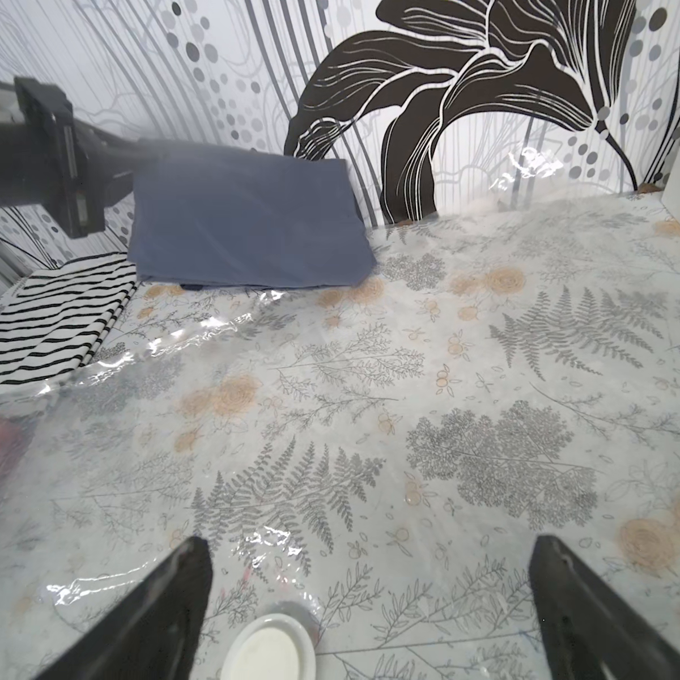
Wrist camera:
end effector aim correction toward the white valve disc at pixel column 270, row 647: left by 61 mm; down by 169 mm
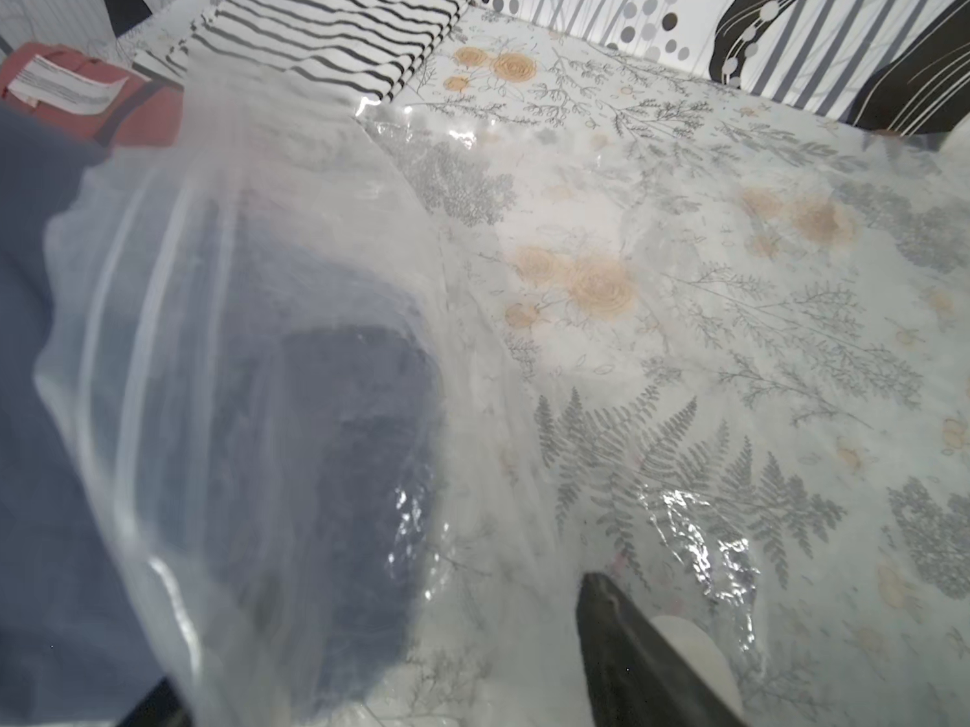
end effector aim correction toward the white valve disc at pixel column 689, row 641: right by 114 mm; down by 107 mm
